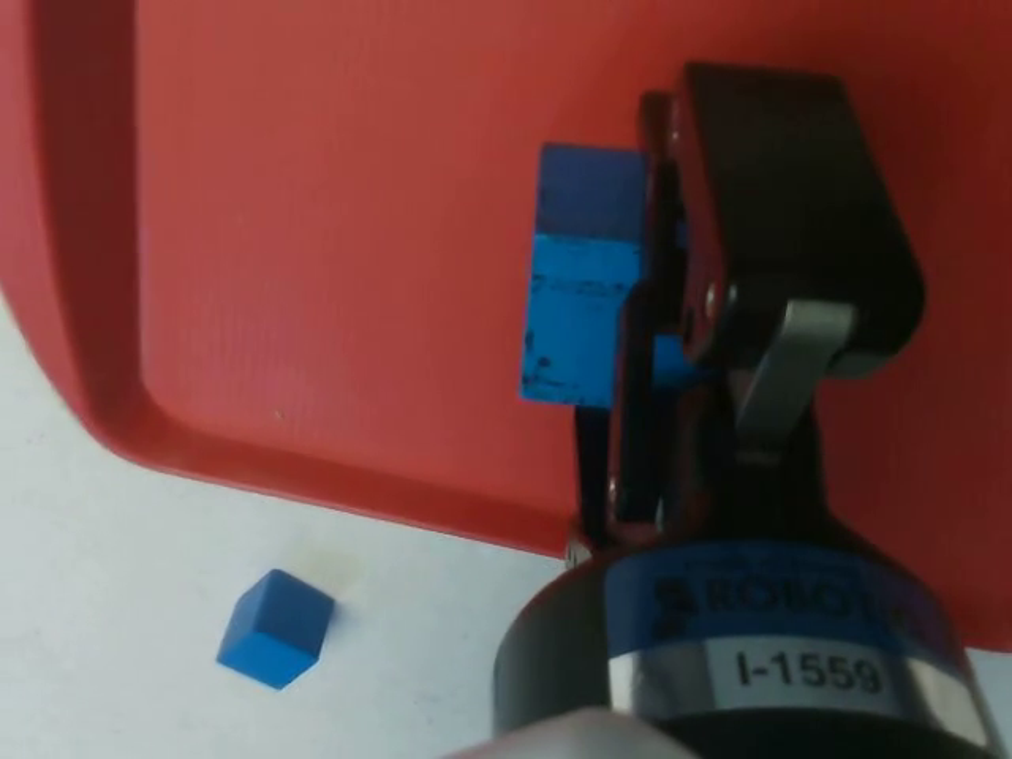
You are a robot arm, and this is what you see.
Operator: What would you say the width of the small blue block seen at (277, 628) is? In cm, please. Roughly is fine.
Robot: 4 centimetres.
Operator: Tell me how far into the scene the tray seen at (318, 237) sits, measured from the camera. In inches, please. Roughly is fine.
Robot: 11 inches.
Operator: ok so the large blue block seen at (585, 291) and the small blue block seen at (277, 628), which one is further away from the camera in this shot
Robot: The small blue block.
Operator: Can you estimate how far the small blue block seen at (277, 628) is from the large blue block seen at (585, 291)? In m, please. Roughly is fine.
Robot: 0.22 metres.
